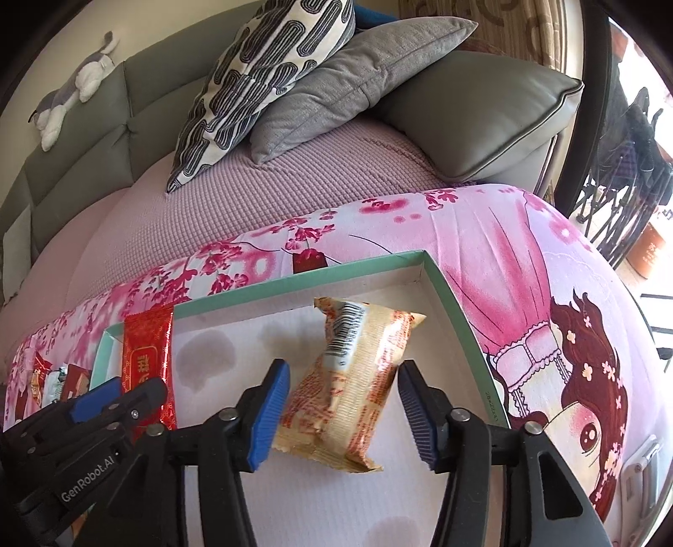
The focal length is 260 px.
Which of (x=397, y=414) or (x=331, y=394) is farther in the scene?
(x=397, y=414)

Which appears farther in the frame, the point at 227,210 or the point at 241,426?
the point at 227,210

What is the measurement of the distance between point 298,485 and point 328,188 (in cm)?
28.5

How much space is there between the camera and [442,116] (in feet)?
0.866

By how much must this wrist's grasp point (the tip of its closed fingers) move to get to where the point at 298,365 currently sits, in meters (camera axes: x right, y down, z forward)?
(-0.029, 0.008, 0.032)

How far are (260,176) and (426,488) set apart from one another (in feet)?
1.178

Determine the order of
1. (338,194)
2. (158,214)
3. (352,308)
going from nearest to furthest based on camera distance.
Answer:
1. (352,308)
2. (338,194)
3. (158,214)

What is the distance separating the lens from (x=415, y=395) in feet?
0.298

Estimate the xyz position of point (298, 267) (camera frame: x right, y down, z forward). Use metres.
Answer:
(-0.034, -0.024, 0.205)

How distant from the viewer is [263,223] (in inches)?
10.24

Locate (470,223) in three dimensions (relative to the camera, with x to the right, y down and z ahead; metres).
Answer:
(0.122, -0.069, 0.214)

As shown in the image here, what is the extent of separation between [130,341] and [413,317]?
20.9 cm

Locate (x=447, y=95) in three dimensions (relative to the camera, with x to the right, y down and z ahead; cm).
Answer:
(14.5, -27.5, 25.1)

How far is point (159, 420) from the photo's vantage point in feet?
0.414

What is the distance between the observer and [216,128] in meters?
0.271

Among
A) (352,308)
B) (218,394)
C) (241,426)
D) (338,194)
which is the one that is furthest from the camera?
(338,194)

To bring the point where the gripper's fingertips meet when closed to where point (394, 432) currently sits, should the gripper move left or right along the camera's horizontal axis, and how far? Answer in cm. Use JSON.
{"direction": "right", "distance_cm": 2.9}

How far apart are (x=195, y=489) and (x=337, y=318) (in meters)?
0.149

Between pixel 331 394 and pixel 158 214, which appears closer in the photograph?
pixel 331 394

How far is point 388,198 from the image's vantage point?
0.825 feet

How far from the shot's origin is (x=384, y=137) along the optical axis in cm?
32.8

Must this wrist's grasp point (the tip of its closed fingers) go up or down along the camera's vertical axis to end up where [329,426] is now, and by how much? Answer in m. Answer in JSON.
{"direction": "down", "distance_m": 0.019}

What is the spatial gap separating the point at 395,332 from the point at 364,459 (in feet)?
0.204

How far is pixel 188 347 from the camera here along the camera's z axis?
17.6cm

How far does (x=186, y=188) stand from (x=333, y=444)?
0.394 metres

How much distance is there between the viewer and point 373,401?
10.8cm

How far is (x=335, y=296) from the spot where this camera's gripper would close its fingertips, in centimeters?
6.6
